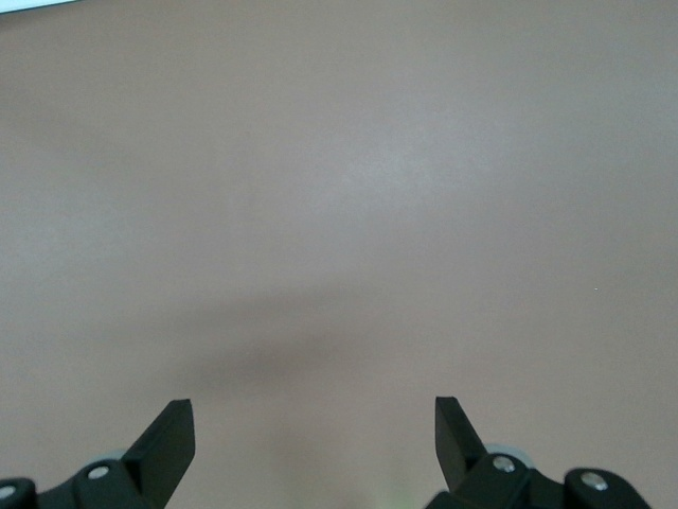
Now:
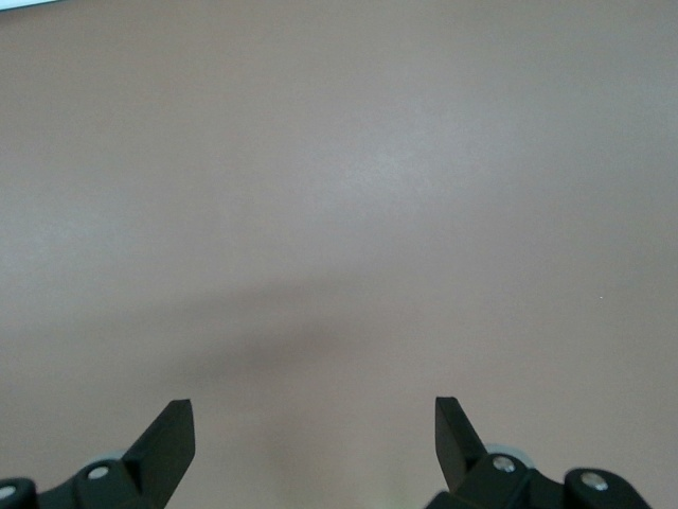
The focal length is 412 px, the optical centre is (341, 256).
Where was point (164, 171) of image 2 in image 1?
[174, 164]
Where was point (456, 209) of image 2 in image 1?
[455, 202]
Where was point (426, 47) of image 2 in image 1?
[426, 46]
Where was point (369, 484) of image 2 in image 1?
[370, 471]
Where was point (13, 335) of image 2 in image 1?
[25, 323]
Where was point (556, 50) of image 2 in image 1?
[552, 49]
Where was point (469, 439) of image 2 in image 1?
on the gripper
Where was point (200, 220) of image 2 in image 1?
[208, 212]
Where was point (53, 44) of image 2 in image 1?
[69, 42]
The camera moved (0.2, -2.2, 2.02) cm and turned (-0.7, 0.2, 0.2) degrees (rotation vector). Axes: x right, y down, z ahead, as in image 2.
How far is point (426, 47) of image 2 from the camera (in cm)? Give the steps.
Match in image 1: (426, 46)
Lens distortion: small
With the camera's turn undone = (426, 46) rotated by (0.7, -0.2, -0.2) degrees = (424, 39)
Shift in y = 39 - 47 = -8 px, too small to triangulate
Depth ≈ 60.9 cm
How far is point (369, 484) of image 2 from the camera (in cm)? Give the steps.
Match in image 1: (370, 471)
Lens distortion: small
With the camera's turn undone = (370, 471) rotated by (0.7, -0.2, -0.2) degrees = (369, 464)
Shift in y = 464 - 484 = -20 px
Pixels from centre = 464 - 256 = 208 px
Depth = (focal length · move down - pixels from centre · move ahead) / shift = (412 · (-2.2) - 208 · 2.02) / (-20) = (-906.4 - 420.16) / (-20) = -1326.56 / (-20) = 66.3 cm
